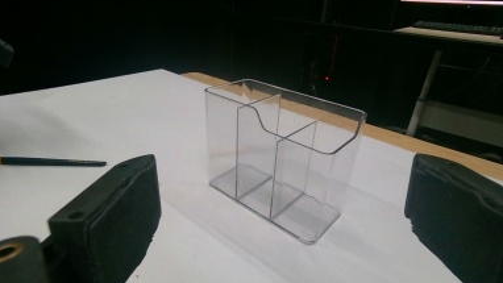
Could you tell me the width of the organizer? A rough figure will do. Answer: Close to 132 mm.
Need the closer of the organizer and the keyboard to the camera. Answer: The closer one is the organizer.
